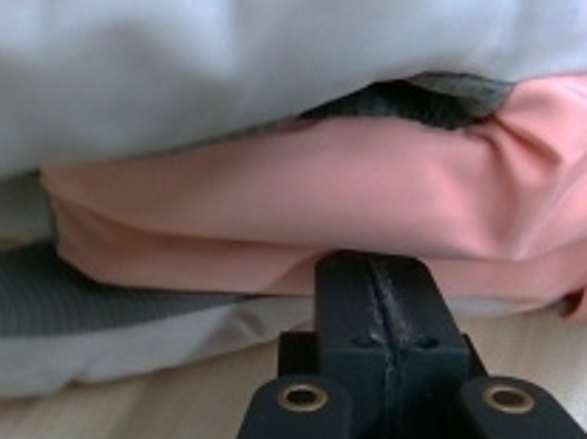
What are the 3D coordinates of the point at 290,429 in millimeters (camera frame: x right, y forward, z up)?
(0, 64, -22)

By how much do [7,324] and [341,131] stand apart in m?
0.057

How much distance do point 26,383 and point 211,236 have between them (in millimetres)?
44

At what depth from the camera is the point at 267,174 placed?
83 mm

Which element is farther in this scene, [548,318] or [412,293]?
[548,318]

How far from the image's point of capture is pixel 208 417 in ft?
0.410

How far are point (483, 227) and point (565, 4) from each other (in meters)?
0.030

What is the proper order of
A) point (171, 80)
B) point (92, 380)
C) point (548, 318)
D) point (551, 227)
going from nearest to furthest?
point (171, 80) → point (551, 227) → point (92, 380) → point (548, 318)

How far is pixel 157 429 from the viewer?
0.401ft

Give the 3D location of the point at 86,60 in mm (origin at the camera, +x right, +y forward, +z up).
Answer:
(-21, 64, 16)

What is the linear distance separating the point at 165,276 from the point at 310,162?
1.18 inches

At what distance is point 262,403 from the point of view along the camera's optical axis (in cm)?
6.9

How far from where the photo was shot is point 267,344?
0.411 ft

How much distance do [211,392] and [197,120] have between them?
7.3 cm

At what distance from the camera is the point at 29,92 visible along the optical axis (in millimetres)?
65

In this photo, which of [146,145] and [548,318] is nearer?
[146,145]

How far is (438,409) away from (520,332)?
0.261 ft

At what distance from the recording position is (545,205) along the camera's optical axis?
0.274 feet

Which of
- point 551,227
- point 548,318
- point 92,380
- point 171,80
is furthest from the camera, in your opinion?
point 548,318

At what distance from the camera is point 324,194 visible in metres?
0.083

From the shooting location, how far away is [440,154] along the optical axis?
83 millimetres

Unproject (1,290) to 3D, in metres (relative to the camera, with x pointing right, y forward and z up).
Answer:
(-0.046, 0.098, -0.011)

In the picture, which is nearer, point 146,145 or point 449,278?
point 146,145
